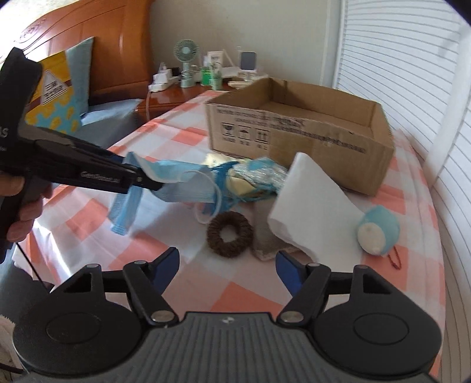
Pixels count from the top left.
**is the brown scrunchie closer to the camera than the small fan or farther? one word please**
Closer

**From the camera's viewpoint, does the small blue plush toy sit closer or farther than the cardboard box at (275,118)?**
Closer

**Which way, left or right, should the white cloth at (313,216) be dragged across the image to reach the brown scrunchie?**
Left

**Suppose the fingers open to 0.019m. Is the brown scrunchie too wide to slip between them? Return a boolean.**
True

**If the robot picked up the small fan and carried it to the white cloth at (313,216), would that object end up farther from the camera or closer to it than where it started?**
Closer

